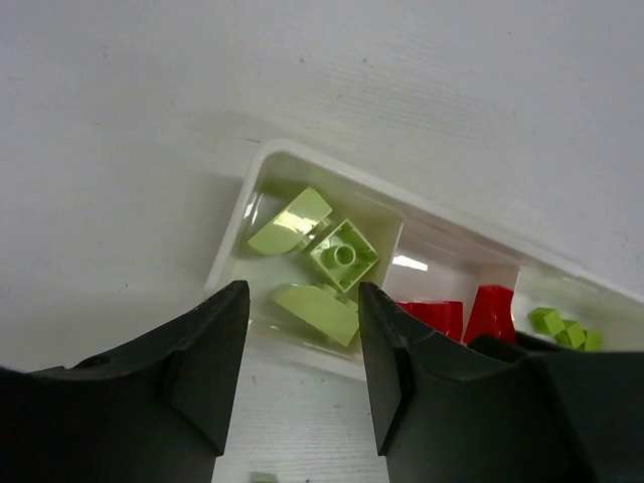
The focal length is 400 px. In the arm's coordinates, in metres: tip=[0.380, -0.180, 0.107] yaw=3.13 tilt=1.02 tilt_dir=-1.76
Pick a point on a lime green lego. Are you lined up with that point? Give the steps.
Lime green lego: pixel (305, 215)
Going straight down, the gripper lands at: (281, 289)
Offset right in the picture ≈ 0.013 m
Offset up in the picture ≈ 0.040 m
Picture right, in the arm's axes = (cos(yaw), sin(yaw)) = (cos(3.13), sin(3.13)) = (-1.000, 0.012)
Picture up, in the arm's axes = (-sin(yaw), cos(yaw)) = (-0.012, -1.000)
Move = offset right × picture right + offset up × picture up = 0.013 × (-1.000, 0.012) + 0.040 × (-0.012, -1.000) = (-0.013, -0.040) m
New position = tip + move = (0.380, -0.180) + (-0.013, -0.040) = (0.367, -0.220) m
Length of the move = √((-0.013)² + (-0.040)²) = 0.042 m
Lined up (within 0.02 m)? 0.042 ≥ 0.02, so no
